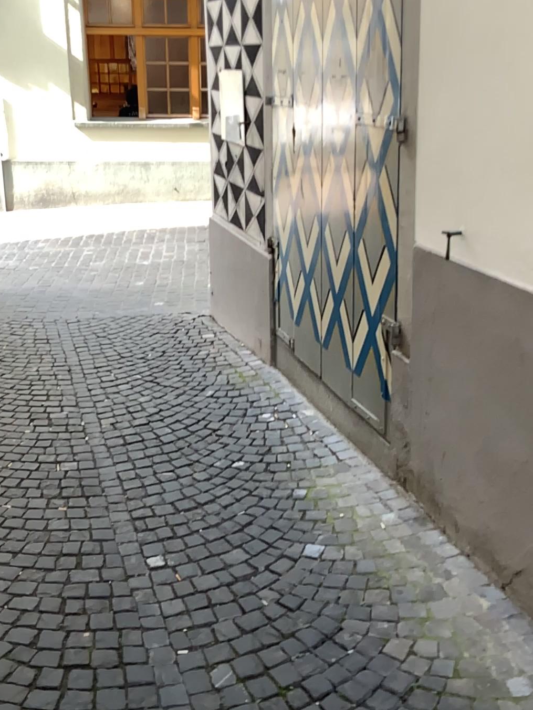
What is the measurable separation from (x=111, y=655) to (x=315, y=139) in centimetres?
238

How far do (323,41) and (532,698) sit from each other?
266 centimetres

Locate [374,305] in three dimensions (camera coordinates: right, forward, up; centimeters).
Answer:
(43, 336, 20)

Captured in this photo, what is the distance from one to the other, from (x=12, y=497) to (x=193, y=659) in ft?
4.13

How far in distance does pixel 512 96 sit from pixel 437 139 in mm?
474

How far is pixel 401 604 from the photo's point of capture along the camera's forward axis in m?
2.63

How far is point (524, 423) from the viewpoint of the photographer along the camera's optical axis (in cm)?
242

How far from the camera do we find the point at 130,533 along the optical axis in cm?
312

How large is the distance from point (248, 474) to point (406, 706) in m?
1.52

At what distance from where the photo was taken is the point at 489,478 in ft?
8.70

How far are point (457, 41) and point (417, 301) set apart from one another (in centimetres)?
90

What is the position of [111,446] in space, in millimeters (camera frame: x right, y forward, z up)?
(-721, 3875, -426)

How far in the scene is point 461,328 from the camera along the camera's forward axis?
2717mm

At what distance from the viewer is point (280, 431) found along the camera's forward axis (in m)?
4.02

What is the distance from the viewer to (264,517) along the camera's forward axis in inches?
127

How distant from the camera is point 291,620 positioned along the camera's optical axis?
102 inches

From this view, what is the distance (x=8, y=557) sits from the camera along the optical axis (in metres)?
2.89

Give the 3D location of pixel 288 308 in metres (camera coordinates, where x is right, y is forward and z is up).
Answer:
(0.11, 4.42, 0.24)
